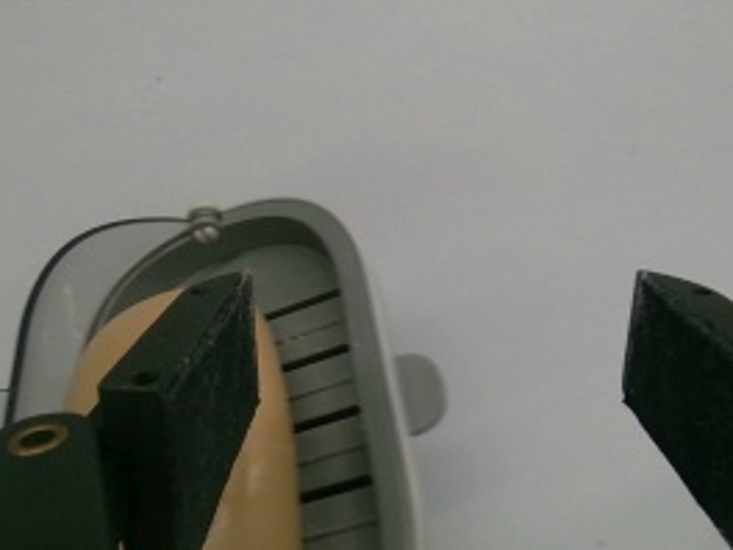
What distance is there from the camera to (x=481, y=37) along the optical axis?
0.993ft

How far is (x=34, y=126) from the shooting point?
25.4 centimetres

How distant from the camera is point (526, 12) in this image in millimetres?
317

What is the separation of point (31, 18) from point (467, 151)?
222mm

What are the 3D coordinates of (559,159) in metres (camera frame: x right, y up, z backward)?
(0.083, 0.049, -0.256)

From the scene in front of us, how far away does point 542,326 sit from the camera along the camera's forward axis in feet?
0.690

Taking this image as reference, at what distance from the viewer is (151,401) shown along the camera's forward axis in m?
0.067

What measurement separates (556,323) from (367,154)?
0.341 ft

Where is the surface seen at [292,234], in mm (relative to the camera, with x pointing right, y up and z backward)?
(-20, 11, -170)

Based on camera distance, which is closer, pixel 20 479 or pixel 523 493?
pixel 20 479

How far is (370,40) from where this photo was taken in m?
0.297

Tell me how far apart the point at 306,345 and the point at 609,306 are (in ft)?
0.388

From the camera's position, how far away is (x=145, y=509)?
69mm

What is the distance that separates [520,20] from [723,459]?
11.27 inches

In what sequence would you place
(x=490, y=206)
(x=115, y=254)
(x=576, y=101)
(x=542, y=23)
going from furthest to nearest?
(x=542, y=23) > (x=576, y=101) > (x=490, y=206) > (x=115, y=254)

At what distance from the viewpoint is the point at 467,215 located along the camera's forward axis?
0.237 m

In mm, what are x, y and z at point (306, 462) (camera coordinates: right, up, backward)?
(-14, -45, -143)

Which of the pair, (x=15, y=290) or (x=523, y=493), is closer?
(x=523, y=493)

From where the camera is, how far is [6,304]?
0.678 ft

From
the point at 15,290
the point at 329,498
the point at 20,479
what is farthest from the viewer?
the point at 15,290

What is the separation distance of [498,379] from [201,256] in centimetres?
10.2

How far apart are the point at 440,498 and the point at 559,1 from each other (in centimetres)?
27.2

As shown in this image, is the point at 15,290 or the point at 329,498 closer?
the point at 329,498
